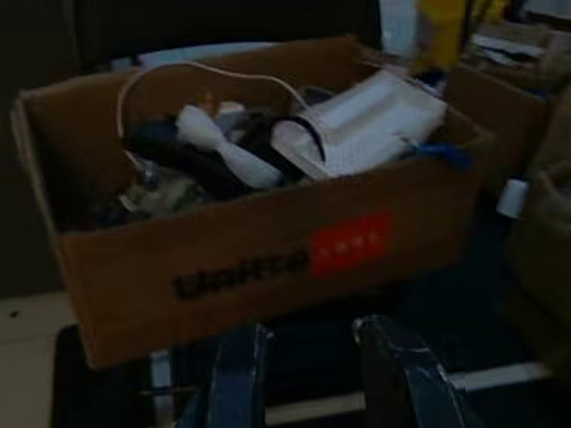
Camera-wise, point (532, 380) or point (401, 92), which is closer? point (401, 92)
Camera distance of point (115, 41)? around 85.3cm
Of point (387, 155) and point (325, 25), which lies nearer to the camera? point (387, 155)
In this photo, does point (266, 140) lie less than 90cm from the point the shot was taken from? Return a boolean. true
What is the distance between the camera and point (554, 273)? around 97.7cm
What distance separates point (115, 41) from point (554, 273)? around 72.1cm
